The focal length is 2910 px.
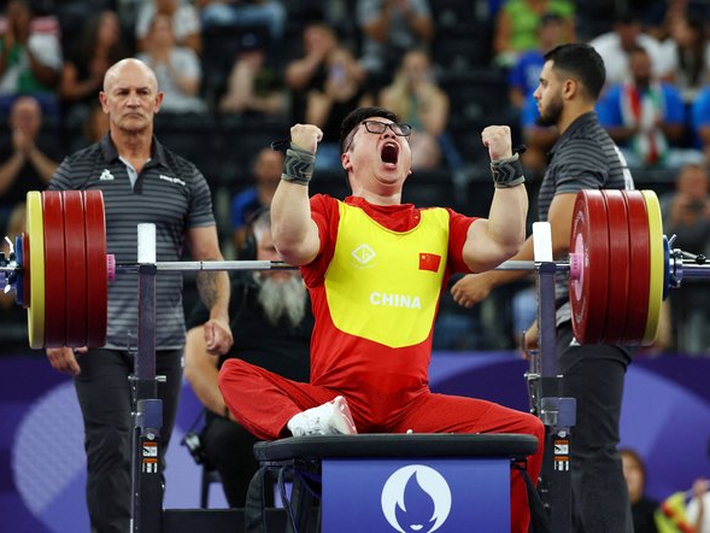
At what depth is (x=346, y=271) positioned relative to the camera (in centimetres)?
929

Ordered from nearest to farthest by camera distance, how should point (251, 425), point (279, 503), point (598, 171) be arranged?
1. point (251, 425)
2. point (598, 171)
3. point (279, 503)

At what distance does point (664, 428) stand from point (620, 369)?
14.0 feet

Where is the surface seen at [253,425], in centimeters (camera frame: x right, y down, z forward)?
(-31, 48, 891)

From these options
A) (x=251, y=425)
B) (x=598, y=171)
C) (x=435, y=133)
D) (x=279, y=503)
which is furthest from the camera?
(x=435, y=133)

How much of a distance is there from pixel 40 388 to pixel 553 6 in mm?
9542

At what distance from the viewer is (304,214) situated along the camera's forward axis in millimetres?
8843

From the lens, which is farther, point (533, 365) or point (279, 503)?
point (279, 503)

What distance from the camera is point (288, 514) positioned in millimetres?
8531

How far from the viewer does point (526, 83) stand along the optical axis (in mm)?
20753

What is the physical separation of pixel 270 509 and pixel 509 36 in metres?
12.5

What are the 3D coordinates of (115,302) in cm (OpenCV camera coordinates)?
(-94, 14, 1140)

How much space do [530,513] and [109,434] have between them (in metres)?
2.58

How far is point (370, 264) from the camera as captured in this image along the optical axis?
927 centimetres

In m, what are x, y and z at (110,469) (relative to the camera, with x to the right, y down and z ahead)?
(-0.91, 0.75, 10.80)

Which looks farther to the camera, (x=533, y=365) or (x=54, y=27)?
(x=54, y=27)

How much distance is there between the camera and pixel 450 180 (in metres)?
18.1

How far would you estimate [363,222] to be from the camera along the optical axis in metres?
9.40

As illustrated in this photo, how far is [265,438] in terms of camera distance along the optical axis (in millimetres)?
8960

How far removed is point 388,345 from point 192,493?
4.85m

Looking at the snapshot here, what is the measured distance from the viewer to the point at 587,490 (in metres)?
10.1

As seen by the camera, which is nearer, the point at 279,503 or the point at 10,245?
the point at 10,245

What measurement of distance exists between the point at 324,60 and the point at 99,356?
9652 mm
